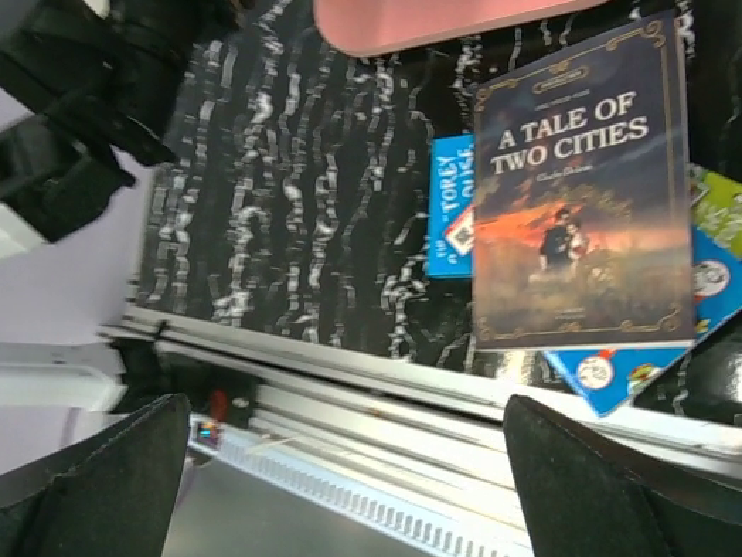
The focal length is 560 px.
If someone looked at this image through the back of the sheet, on which side of the dark book at 582,218 would they see the blue book at 460,240, left or right?
Right
Suppose the planner mirrors the frame horizontally. Which side, right or left, holds the green book at 734,214?
Left
If something is placed just left of the green book at 734,214 in the picture, is it on the side of the green book at 734,214 that faces the blue book at 460,240?
Yes
Turning the image 90 degrees clockwise, in which half would the dark book at 582,218 land, top or bottom?
Bottom
